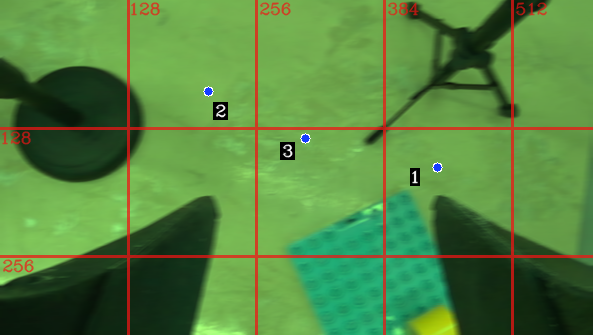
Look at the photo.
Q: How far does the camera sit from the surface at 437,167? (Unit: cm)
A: 41.0 cm
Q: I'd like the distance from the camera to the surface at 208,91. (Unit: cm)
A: 41.2 cm
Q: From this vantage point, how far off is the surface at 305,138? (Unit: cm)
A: 40.8 cm
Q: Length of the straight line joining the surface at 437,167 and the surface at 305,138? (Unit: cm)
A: 13.8 cm
